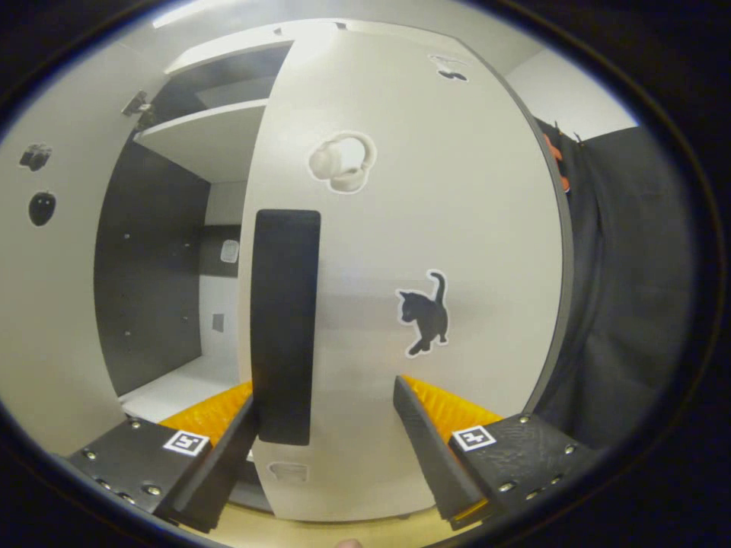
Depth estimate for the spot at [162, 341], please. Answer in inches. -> About 11.7 in
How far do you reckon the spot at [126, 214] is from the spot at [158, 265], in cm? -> About 12.1 cm
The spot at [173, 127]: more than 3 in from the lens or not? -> Yes
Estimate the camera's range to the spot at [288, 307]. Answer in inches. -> About 4.3 in
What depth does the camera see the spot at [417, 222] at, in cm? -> About 14.8 cm
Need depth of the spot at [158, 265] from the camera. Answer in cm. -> About 29.3 cm
